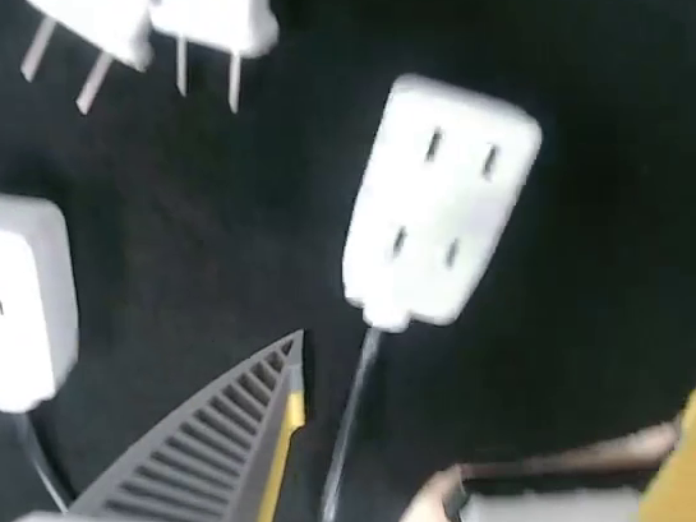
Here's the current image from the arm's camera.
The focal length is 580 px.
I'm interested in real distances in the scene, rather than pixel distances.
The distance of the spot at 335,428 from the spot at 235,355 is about 0.04 m.
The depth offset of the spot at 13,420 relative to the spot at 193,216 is 0.03 m.
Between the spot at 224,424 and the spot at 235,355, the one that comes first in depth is the spot at 224,424.
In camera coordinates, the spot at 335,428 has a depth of 0.17 m.
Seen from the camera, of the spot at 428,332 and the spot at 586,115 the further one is the spot at 428,332.
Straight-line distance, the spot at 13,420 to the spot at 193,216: 0.09 m.
